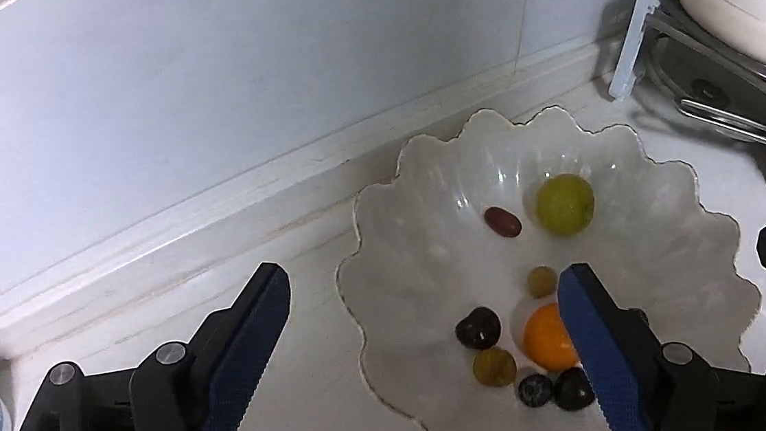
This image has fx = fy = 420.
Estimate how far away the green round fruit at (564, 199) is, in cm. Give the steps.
True span: about 4.7 cm
Edges: (564, 174), (564, 236)
Apparent span = 236 - 174 = 62 px
Distance from the camera = focal length * true span / apparent span = 420 * 4.7 / 62 = 31.8 cm
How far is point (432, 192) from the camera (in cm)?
30.9
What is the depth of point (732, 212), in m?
0.349
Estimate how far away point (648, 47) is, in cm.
44.2
